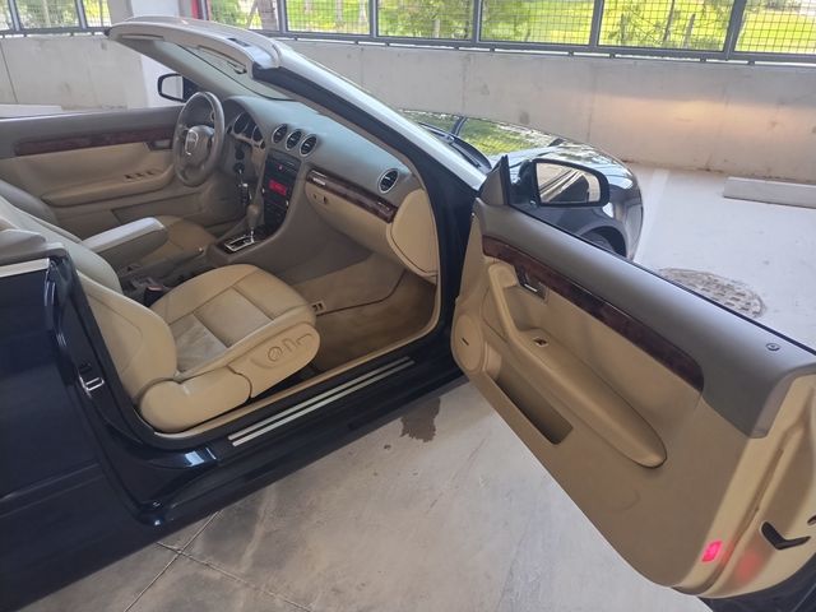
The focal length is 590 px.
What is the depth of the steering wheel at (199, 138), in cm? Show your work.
Opposite edges: (208, 91), (191, 186)
Real size ≈ 38.3 cm
Size in pixels = √((208 - 191)² + (186 - 91)²) = 97 px
Depth = focal length · real size / size in pixels = 590 · 38.3 / 97 = 233.0 cm
